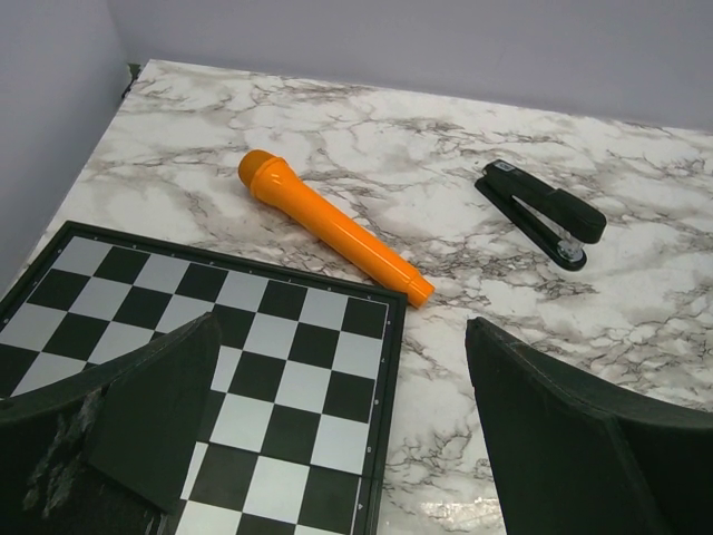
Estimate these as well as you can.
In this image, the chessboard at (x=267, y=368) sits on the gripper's left.
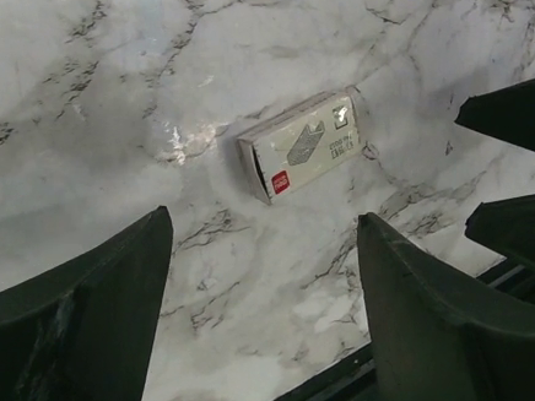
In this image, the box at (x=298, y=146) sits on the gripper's right.
